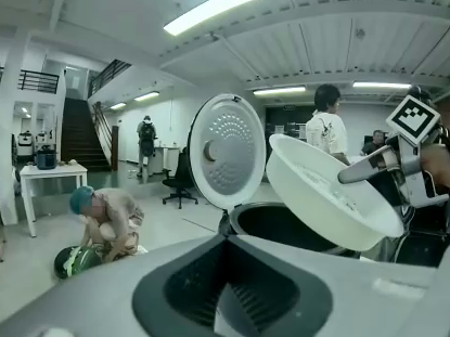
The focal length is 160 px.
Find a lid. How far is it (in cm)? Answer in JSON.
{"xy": [226, 134], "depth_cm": 36.7}
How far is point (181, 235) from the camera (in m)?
1.89
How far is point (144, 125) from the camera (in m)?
3.57
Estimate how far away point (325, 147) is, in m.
1.11
